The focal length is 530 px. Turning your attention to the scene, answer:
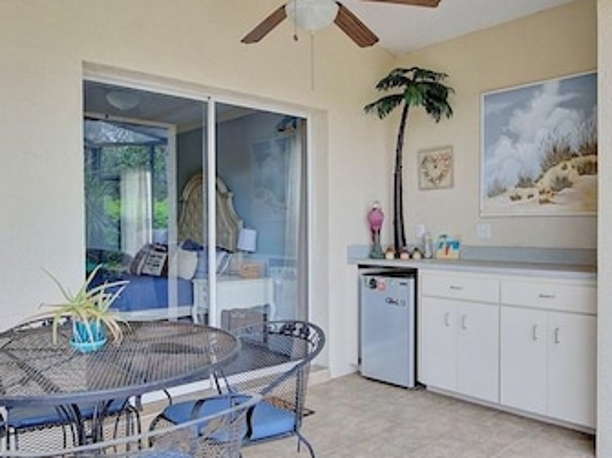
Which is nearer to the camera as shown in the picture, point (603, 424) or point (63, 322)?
point (63, 322)

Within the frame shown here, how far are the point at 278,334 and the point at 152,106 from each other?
1904 mm

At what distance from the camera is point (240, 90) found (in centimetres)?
367

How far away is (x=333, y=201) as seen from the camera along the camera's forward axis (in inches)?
167

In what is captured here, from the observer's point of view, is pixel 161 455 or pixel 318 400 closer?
pixel 161 455

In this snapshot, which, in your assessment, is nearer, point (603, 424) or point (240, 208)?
point (603, 424)

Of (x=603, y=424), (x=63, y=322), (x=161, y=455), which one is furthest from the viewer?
(x=603, y=424)

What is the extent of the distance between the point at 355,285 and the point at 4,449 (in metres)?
2.74

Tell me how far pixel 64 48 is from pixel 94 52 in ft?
0.49

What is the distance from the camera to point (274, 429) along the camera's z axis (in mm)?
2078

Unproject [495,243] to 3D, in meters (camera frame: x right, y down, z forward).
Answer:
(1.43, 0.11, 3.95)

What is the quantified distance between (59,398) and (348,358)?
311cm

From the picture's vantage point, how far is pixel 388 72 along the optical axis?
4.63 metres

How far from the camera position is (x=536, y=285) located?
3.13 metres

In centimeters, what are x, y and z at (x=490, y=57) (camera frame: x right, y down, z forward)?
(139, -128, 396)

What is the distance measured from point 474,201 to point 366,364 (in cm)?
152

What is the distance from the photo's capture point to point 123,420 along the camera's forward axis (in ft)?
10.4

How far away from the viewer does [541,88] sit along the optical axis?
12.1 ft

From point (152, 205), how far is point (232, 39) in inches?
49.0

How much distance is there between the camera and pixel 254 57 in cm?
374

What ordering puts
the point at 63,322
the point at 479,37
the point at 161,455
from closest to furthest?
the point at 161,455
the point at 63,322
the point at 479,37

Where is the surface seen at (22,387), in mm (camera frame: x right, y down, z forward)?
(-821, 464, 1581)

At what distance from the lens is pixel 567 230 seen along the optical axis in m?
3.56
